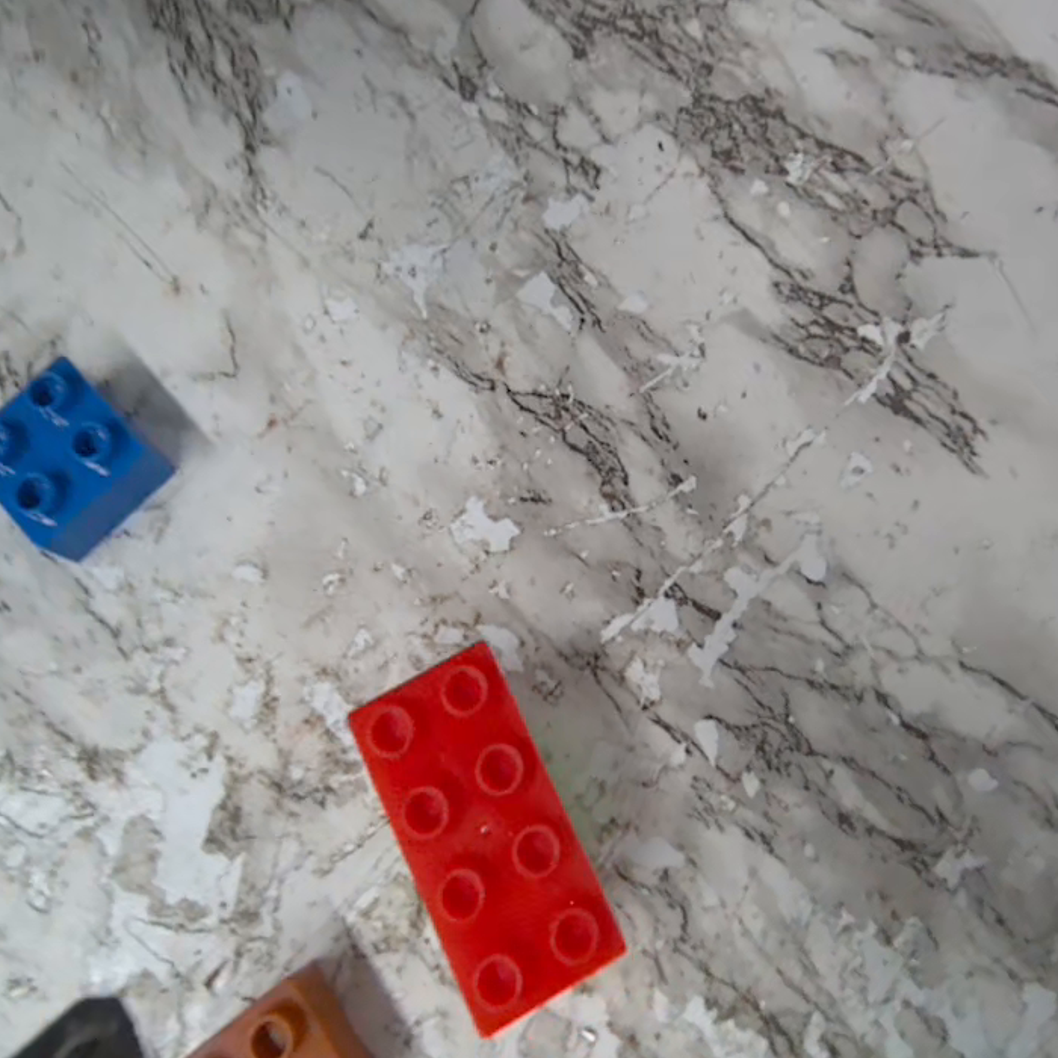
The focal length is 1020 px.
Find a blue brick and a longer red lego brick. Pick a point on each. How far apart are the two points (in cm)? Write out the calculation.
Blue brick: pixel (56, 455), depth ≈ 23.3 cm
Longer red lego brick: pixel (510, 883), depth ≈ 19.6 cm
Offset in the image plane ≈ 13.3 cm
Depth offset = 23.3 - 19.6 = 3.7 cm
Distance = √(offset in the image plane² + depth offset²) = √(13.3² + 3.7²) = 13.8 cm
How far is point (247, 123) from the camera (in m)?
0.277
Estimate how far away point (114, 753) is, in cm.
23.6
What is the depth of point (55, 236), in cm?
26.7
